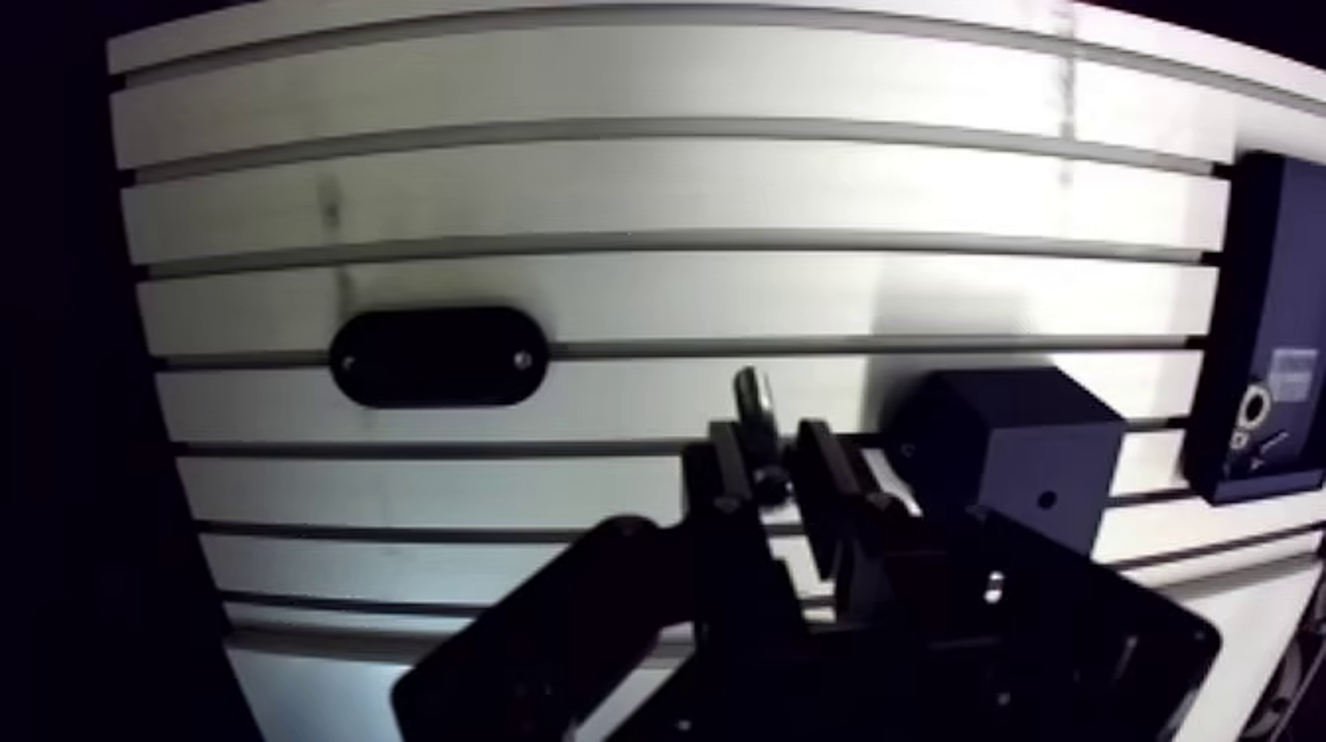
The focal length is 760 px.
Width-wise, the black oval holder located at [437, 356] comes in at 4.6 centimeters.
The black oval holder located at [437, 356] appears at a camera distance of 32.9 centimeters.
In this image, the depth of the dark blue block located at [1007, 464] is roughly 29.1 centimeters.
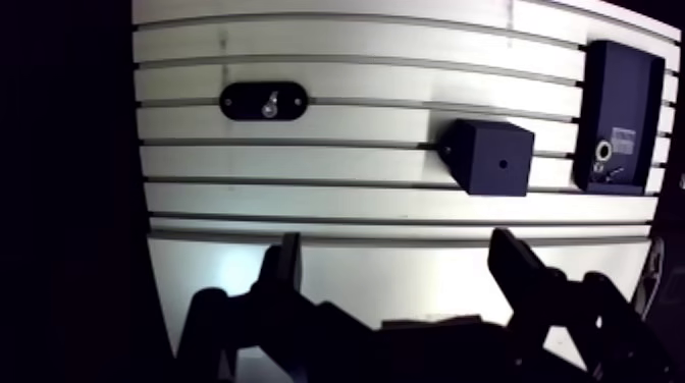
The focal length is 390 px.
The slotted table located at [336, 194] appears at a camera distance of 48.7 centimeters.
In this image, the depth of the black oval holder located at [262, 101] is roughly 43.6 centimeters.
